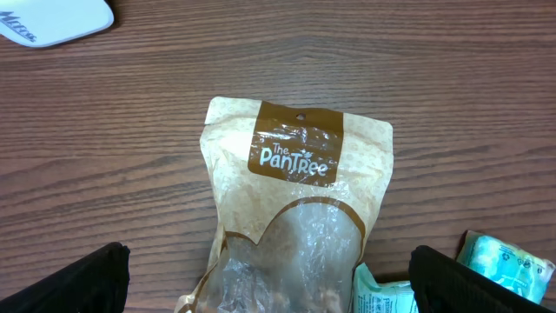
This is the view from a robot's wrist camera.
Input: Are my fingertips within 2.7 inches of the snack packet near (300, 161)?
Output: no
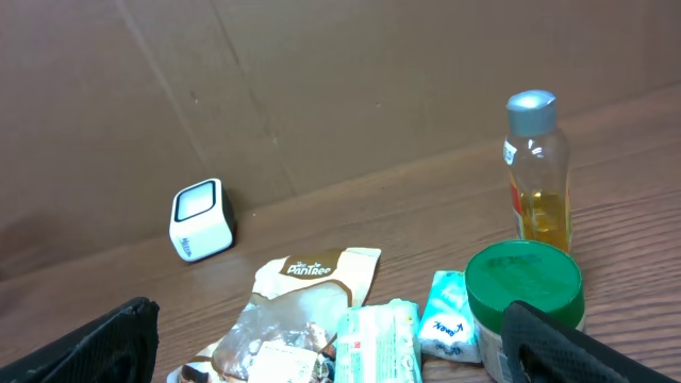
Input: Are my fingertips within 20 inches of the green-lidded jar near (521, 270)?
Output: yes
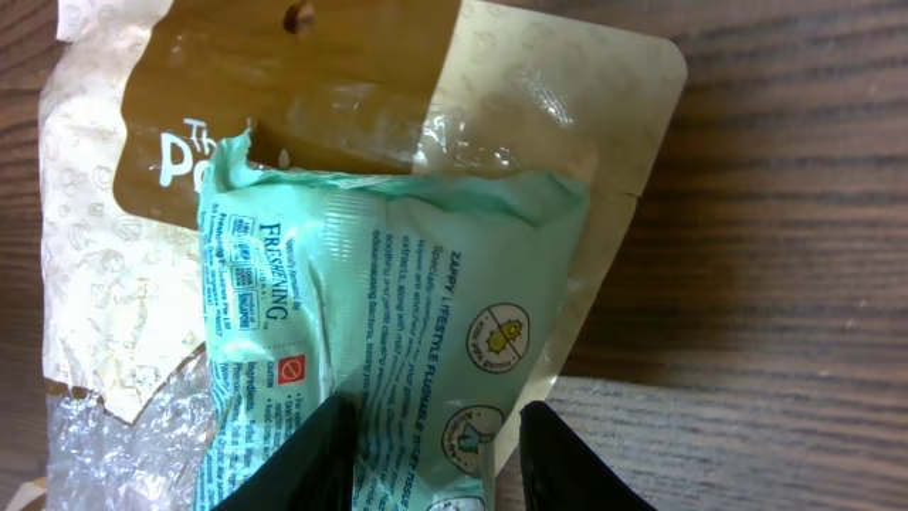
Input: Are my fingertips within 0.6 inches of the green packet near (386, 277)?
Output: no
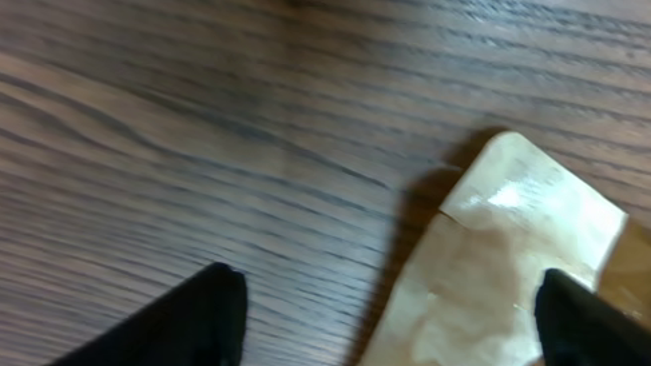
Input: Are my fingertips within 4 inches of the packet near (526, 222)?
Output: yes
